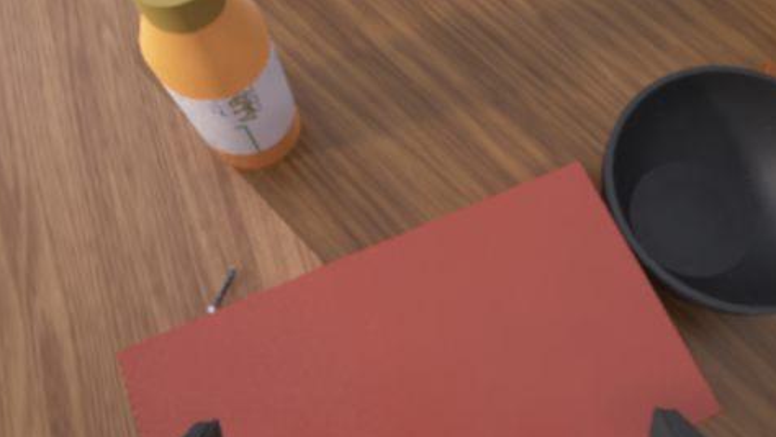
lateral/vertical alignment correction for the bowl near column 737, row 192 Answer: Right: 5.9 inches and up: 0.5 inches
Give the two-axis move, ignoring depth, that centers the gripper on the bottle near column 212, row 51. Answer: Left: 3.1 inches and up: 3.2 inches
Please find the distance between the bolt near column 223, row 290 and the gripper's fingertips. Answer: About 5.9 inches
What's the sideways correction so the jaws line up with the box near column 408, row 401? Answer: Left: 0.4 inches
